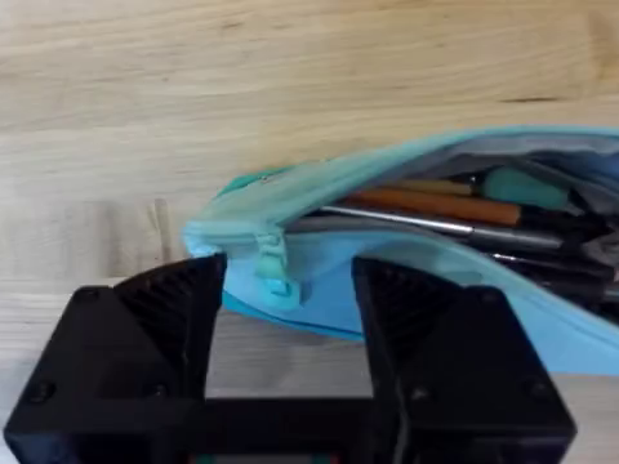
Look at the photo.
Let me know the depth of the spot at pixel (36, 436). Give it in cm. About 8.0 cm
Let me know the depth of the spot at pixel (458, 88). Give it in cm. About 27.0 cm
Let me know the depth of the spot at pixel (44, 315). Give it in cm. About 27.8 cm
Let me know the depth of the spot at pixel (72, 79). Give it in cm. About 27.9 cm
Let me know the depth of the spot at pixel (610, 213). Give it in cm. About 23.5 cm
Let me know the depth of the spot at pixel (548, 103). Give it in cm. About 26.8 cm
